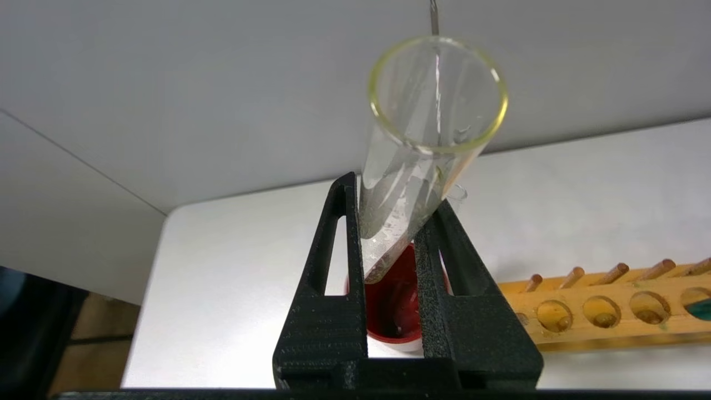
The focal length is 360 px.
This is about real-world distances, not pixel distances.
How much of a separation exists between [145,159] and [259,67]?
0.206 metres

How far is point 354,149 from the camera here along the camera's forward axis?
41.9 centimetres

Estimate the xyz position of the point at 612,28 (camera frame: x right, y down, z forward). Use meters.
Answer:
(0.215, -0.139, 0.292)

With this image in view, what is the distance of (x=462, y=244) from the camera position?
95 millimetres

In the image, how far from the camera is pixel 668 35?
0.982 ft

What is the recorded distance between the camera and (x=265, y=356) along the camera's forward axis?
377 mm

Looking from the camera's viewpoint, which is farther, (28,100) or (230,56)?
(28,100)

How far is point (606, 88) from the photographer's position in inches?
13.68

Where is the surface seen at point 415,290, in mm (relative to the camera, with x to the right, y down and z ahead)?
(64, 94, 362)

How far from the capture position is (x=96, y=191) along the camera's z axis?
1.572 feet

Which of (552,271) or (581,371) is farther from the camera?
(552,271)

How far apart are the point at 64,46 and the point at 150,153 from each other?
0.465 feet

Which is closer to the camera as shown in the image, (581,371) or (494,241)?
(581,371)

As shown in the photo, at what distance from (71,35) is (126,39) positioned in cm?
4.2

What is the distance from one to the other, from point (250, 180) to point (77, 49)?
221 millimetres

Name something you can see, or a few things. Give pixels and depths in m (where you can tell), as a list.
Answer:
- cup (397, 322): 0.351 m
- empty clear test tube (427, 128)

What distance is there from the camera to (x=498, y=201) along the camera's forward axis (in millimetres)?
391

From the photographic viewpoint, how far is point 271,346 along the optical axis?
1.248 ft
